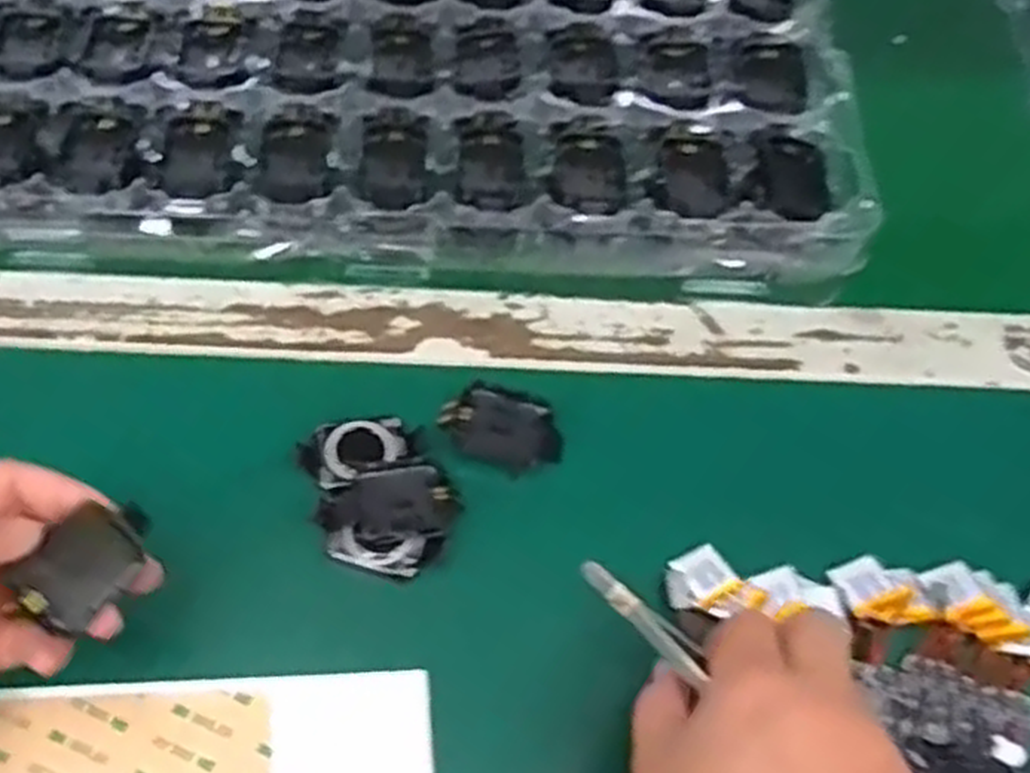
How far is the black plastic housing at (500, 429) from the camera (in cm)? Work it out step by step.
Edges: (439, 414), (563, 453)
Real size ≈ 5.7 cm
Size in pixels = sqrt((563 - 439)^2 + (453 - 414)^2) = 130 px
Focal length ≈ 950 px
Distance from the camera = focal length * real size / size in pixels = 950 * 5.7 / 130 = 41.7 cm
